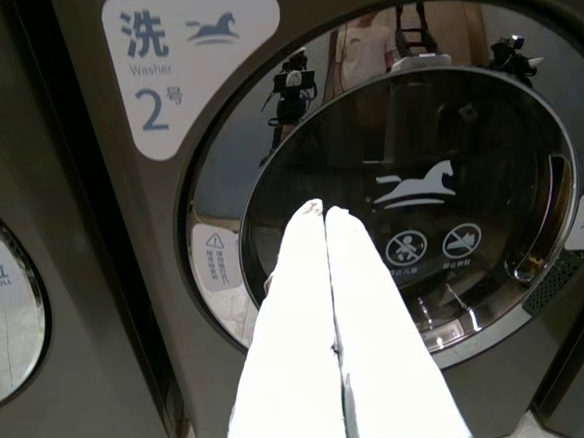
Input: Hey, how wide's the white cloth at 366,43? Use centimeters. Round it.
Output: 5cm
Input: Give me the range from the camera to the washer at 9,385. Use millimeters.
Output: 634mm
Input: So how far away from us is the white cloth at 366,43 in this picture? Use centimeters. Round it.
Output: 40cm
